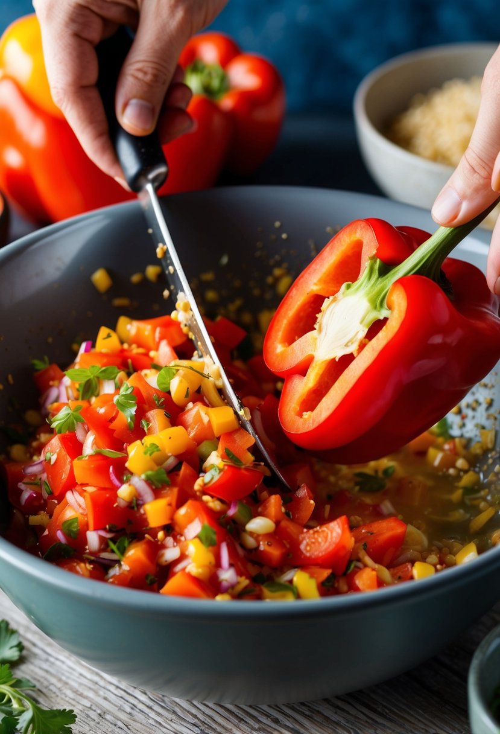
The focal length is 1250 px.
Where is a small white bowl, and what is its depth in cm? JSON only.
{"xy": [395, 101], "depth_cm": 83.0}
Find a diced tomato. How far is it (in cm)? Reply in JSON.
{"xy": [318, 543], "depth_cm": 50.1}
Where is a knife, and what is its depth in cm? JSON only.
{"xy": [147, 183], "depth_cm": 59.9}
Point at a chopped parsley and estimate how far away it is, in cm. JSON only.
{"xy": [91, 378], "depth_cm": 56.0}
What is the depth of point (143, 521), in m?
0.504
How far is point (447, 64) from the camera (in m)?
0.844
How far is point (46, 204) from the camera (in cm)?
74.1
